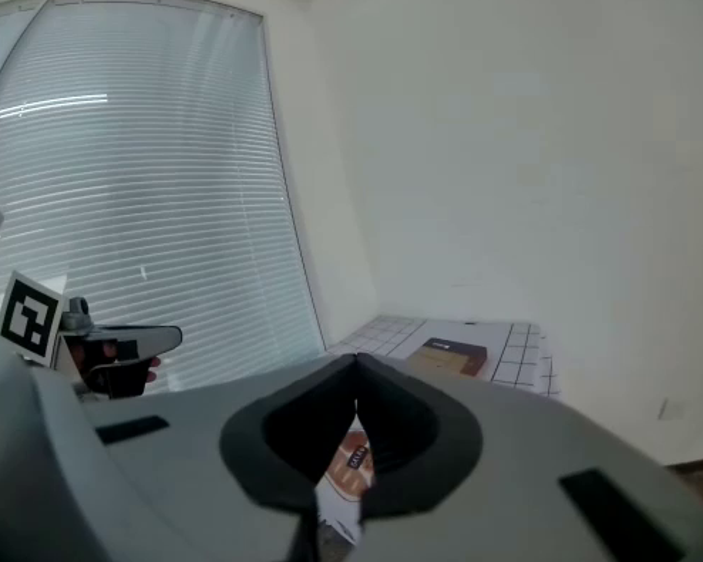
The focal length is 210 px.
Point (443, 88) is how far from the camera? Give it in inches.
18.3 inches.
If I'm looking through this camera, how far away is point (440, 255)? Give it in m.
0.666 metres.
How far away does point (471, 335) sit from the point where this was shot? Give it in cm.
57.7 centimetres.
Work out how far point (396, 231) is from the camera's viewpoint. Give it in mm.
761 millimetres.
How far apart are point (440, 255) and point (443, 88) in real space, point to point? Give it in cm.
53.4 centimetres.
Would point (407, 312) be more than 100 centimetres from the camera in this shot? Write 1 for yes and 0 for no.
0
